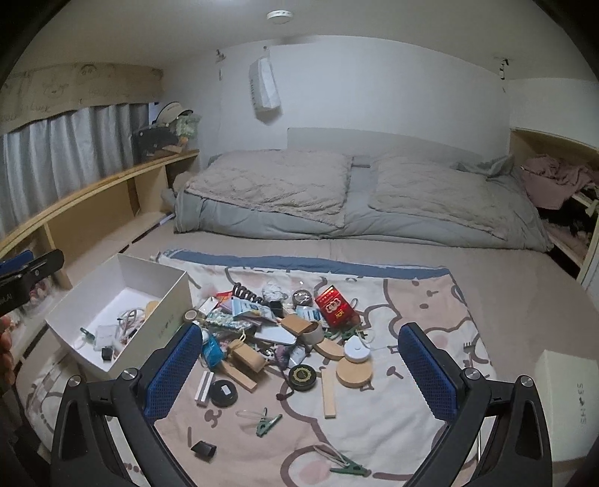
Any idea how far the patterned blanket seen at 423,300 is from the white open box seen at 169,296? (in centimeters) A string stretched from the patterned blanket seen at 423,300 to the white open box seen at 169,296 would measure 60.4 cm.
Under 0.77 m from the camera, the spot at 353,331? Yes.
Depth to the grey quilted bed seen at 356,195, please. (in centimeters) Seen from the camera, the grey quilted bed seen at 356,195 lies at a depth of 95.8 cm.
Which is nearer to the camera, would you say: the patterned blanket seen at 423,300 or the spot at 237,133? Of the patterned blanket seen at 423,300 and the spot at 237,133, the camera is closer to the patterned blanket seen at 423,300.
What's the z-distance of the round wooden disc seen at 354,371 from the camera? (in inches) The round wooden disc seen at 354,371 sits 14.5 in from the camera.
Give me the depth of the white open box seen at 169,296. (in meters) The white open box seen at 169,296 lies at roughly 0.417 m from the camera.
